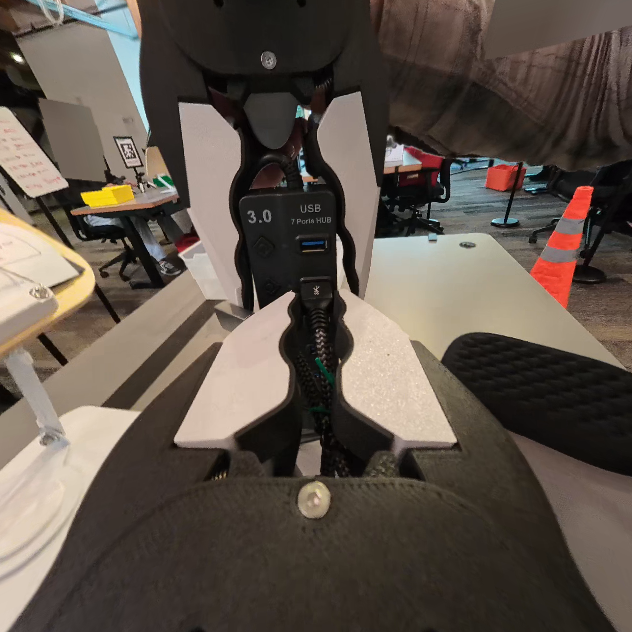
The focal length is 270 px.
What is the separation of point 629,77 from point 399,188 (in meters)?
2.289

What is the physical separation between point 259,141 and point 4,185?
7.287 m

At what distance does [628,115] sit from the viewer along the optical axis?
20.2 centimetres

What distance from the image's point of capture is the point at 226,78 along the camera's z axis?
108 millimetres

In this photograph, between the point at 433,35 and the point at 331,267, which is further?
the point at 433,35

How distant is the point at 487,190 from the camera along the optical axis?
3942mm

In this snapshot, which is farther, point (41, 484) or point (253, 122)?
point (41, 484)

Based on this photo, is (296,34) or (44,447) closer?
(296,34)

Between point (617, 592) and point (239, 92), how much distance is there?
34.8 cm

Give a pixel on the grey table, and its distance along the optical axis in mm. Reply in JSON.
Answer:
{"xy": [444, 280], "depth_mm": 496}

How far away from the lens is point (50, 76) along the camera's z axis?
488.0cm

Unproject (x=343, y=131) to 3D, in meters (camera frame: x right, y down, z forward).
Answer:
(0.013, -0.085, 0.123)

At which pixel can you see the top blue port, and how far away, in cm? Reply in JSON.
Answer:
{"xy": [313, 243], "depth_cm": 13.1}

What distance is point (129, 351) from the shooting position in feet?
1.425

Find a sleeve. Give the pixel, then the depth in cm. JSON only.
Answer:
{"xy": [496, 85], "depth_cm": 19.3}

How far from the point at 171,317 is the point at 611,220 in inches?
99.30

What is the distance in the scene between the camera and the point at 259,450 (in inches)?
2.68

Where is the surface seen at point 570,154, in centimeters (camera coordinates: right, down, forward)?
(22.8, -14.4, 23.7)

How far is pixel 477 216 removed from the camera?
9.997 ft

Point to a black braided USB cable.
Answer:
[318,338]

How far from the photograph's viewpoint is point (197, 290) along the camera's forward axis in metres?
0.592
